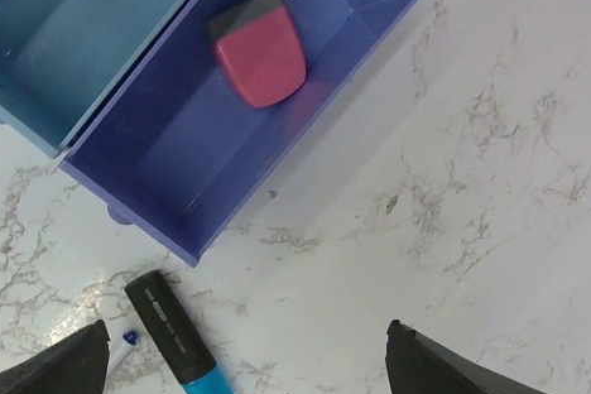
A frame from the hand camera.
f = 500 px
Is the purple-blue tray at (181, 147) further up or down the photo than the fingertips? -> up
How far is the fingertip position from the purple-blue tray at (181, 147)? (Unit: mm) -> 166 mm
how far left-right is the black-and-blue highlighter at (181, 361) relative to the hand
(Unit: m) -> 0.042 m left
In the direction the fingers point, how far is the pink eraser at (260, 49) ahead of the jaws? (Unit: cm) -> 17.1 cm
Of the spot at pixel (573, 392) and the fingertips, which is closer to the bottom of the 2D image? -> the spot at pixel (573, 392)
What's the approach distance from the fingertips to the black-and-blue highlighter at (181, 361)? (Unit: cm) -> 7.5 cm
